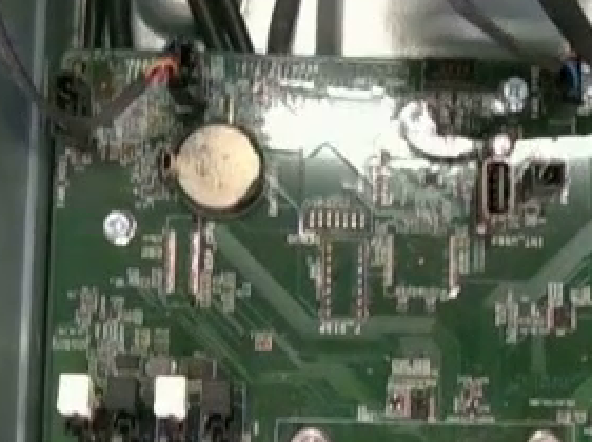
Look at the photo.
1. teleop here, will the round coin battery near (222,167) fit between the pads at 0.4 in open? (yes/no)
no
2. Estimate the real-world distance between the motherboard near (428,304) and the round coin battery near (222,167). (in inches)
Approximately 2.3 in.
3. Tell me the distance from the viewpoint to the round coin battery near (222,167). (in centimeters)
Its depth is about 19.5 cm.
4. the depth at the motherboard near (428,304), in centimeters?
The motherboard near (428,304) sits about 20.2 cm away.
